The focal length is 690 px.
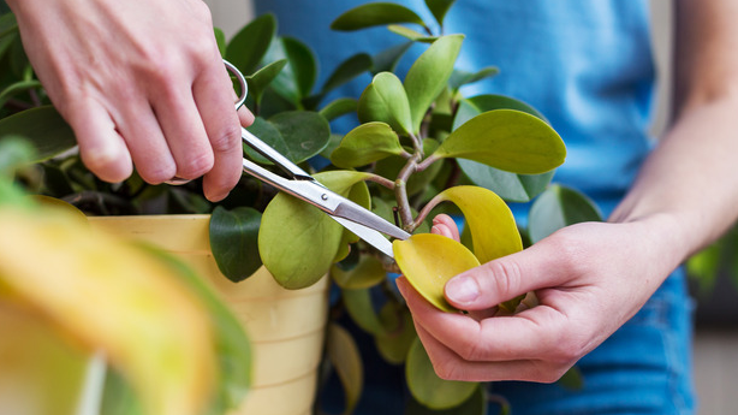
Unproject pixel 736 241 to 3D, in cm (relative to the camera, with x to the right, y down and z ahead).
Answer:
(68, 6, 124)

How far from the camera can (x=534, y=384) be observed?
22.8 inches

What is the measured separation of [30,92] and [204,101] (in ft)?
0.65

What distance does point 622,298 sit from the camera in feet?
1.21

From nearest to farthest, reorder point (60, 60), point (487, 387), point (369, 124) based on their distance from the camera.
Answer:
1. point (60, 60)
2. point (369, 124)
3. point (487, 387)

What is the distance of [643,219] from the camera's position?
1.45ft

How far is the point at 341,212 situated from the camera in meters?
0.33

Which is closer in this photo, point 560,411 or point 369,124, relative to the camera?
point 369,124

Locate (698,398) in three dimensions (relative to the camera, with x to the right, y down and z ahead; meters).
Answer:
(0.80, 0.46, 1.62)

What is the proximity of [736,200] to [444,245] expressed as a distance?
36 centimetres

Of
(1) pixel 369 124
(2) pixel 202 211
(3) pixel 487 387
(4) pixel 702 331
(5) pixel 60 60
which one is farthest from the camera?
(4) pixel 702 331

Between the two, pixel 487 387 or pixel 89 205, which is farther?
pixel 487 387

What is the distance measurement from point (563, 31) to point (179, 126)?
450 mm

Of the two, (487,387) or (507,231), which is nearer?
(507,231)

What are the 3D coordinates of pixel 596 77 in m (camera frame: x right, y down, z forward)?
(0.21, -0.12, 0.64)

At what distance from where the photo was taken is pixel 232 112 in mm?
302

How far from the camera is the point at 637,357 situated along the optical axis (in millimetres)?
588

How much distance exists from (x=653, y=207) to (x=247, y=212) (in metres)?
0.30

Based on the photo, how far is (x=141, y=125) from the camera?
0.28m

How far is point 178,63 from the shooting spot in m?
0.28

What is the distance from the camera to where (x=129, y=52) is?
10.9 inches

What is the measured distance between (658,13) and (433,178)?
141 centimetres

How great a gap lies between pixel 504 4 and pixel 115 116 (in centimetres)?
44
